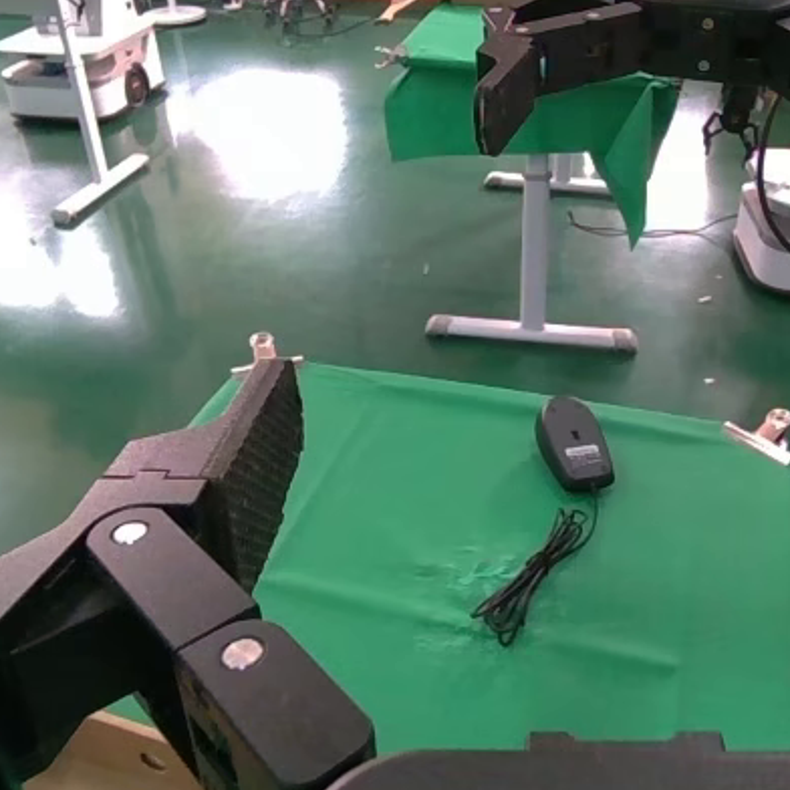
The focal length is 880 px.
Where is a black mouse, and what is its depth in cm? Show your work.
Position in the image: (573, 444)
Endpoints: (543, 456), (604, 433)
Apparent size = √((604 - 543)² + (456 - 433)²) = 65 px
Real size ≈ 6.4 cm
Distance = focal length × real size / apparent size = 880 × 6.4 / 65 = 86.6 cm
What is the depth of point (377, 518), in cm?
77.1
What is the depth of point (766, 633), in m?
0.691
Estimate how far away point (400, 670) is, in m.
0.647
